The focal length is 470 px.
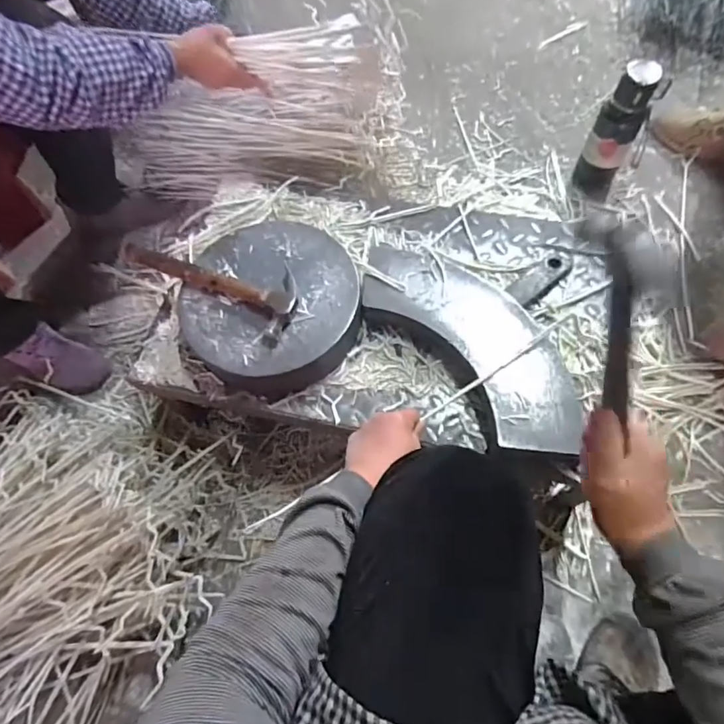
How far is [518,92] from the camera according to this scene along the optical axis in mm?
1196

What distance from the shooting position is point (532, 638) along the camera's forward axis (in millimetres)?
378

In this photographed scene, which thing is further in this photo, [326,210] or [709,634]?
[326,210]

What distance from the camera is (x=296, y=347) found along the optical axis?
2.064 feet

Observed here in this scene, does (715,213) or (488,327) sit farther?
(715,213)

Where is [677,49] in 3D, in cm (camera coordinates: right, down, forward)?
(81.3, -80.4, 121.1)

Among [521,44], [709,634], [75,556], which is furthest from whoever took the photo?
[521,44]

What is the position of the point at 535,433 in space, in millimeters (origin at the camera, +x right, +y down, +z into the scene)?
(215, 89, 571)

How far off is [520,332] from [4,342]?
108.9 centimetres

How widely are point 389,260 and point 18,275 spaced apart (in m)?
0.873

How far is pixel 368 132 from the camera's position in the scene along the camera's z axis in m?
0.854

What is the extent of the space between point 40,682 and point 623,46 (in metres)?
1.806

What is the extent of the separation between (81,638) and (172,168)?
3.025ft

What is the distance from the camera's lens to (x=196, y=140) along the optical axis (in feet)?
3.254

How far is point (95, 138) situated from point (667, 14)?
4.556 feet

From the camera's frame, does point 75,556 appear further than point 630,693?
Yes

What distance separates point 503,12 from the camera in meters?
1.347

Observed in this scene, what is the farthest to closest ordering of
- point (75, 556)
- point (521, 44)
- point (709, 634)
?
point (521, 44)
point (75, 556)
point (709, 634)

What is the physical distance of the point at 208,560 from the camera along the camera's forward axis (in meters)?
0.755

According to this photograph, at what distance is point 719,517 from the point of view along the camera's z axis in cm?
71.8

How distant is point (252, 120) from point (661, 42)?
3.501 ft

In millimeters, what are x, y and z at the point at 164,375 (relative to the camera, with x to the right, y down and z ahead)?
(-287, 21, 682)

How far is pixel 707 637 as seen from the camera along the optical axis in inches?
12.28
